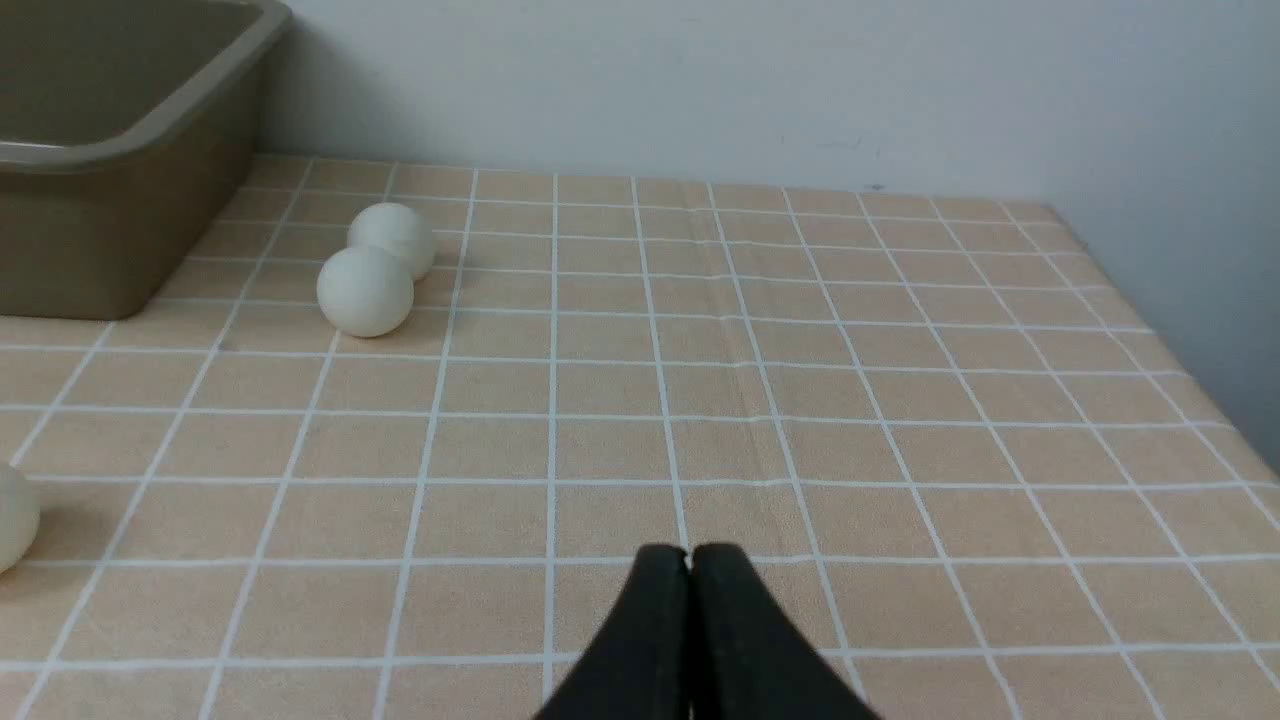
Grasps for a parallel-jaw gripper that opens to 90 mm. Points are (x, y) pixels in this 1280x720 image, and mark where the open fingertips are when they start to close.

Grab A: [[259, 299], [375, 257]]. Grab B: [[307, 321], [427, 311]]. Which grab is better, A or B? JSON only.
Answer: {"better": "B", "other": "misses"}

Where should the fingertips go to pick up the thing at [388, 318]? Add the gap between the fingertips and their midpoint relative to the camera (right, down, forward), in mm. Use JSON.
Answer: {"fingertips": [[294, 328], [438, 302]], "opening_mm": 63, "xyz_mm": [-131, -28, 408]}

